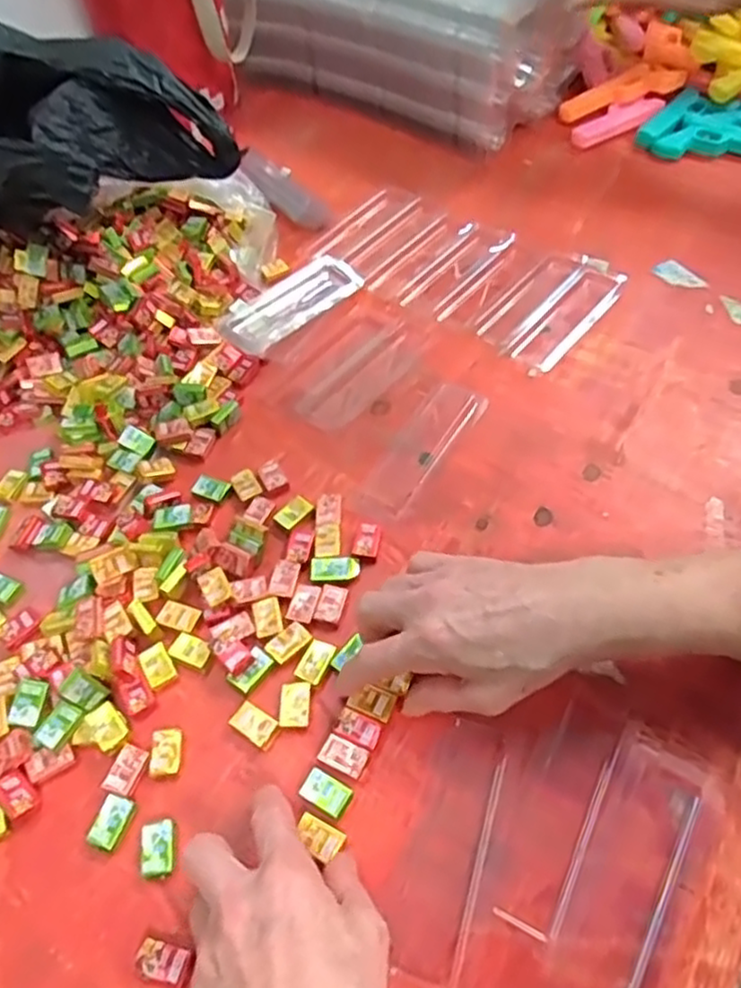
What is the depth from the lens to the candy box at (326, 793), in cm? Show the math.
Edge pixels: (304, 780), (347, 807)
Real size across the view ≈ 2.7 cm
Size in the image = √((347 − 304)² + (807 − 780)²) = 51 px
Focal length ≈ 700 px
Distance from the camera = focal length × real size / size in the image = 700 × 2.7 / 51 = 37.1 cm
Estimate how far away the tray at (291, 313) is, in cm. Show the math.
Edge pixels: (232, 344), (352, 267)
Real size across the view ≈ 12.2 cm
Size in the image = √((352 − 232)² + (344 − 267)²) = 143 px
Distance from the camera = focal length × real size / size in the image = 700 × 12.2 / 143 = 59.7 cm
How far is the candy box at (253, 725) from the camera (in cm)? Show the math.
Edge pixels: (232, 715), (271, 742)
Real size across the view ≈ 2.7 cm
Size in the image = √((271 − 232)² + (742 − 715)²) = 47 px
Distance from the camera = focal length × real size / size in the image = 700 × 2.7 / 47 = 40.2 cm
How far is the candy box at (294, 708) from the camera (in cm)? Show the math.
Edge pixels: (296, 682), (293, 728)
Real size across the view ≈ 2.7 cm
Size in the image = √((296 − 293)² + (728 − 682)²) = 46 px
Distance from the camera = focal length × real size / size in the image = 700 × 2.7 / 46 = 41.1 cm
